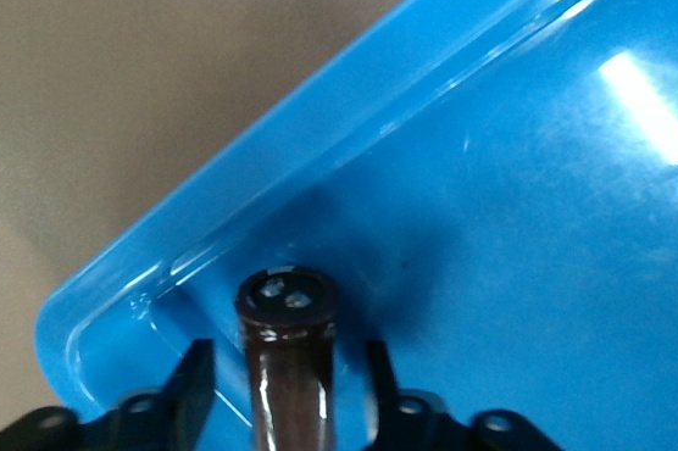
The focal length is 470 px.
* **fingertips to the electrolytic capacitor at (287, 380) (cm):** 4.5
